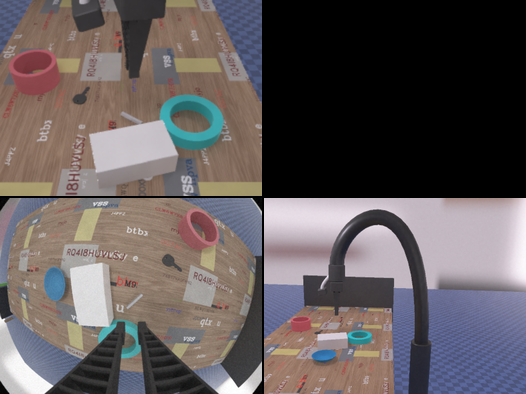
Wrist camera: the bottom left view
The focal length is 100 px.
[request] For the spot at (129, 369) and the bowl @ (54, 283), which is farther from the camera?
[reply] The spot at (129, 369).
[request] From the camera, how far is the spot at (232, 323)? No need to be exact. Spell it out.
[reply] Eight inches.
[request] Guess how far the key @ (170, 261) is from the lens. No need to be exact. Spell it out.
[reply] Seven inches.
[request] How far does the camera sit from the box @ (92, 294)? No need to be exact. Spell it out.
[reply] Seven inches.
